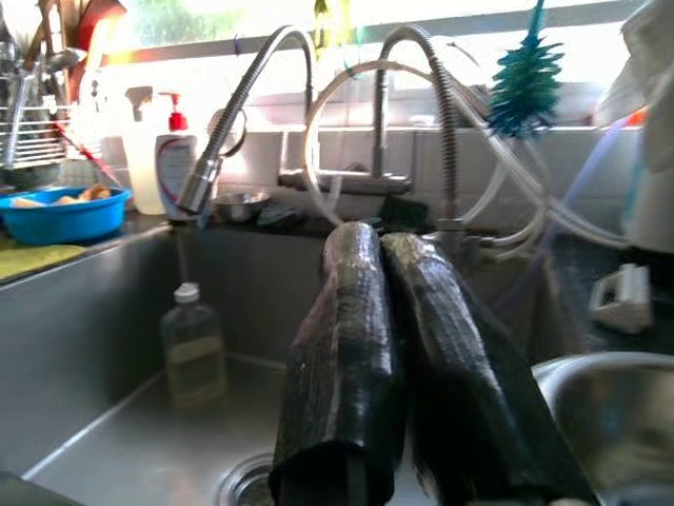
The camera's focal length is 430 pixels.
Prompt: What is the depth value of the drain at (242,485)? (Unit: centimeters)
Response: 44.5 cm.

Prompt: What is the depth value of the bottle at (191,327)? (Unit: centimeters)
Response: 55.1 cm.

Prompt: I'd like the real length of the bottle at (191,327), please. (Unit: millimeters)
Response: 167 mm.

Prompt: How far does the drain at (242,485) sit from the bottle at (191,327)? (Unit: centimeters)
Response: 20.2 cm.

